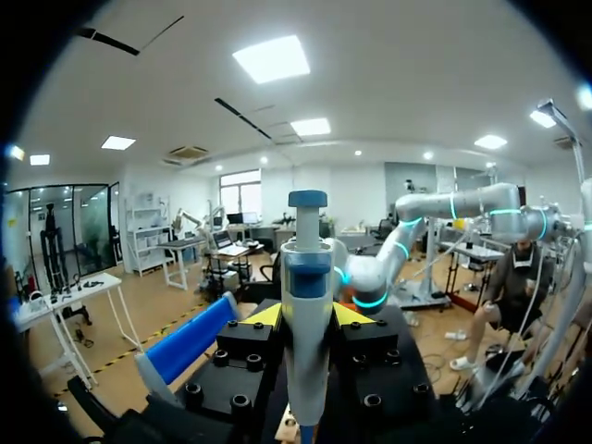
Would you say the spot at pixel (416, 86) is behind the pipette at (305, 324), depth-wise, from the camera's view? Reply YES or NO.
YES.
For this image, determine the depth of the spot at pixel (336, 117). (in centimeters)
Approximately 270.9 centimeters.
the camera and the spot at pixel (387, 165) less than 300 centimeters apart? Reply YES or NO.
NO.
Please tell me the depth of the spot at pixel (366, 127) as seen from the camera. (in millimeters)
Close to 3013 millimeters.
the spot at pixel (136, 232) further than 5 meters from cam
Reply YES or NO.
NO.
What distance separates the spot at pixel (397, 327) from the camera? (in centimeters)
Close to 66.2 centimeters.
